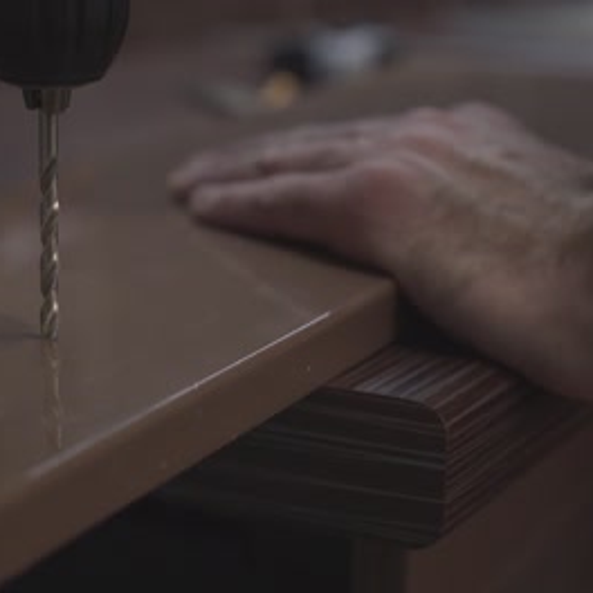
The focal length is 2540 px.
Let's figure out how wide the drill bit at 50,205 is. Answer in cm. 0.6 centimetres
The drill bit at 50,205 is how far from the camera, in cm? 82.0 centimetres
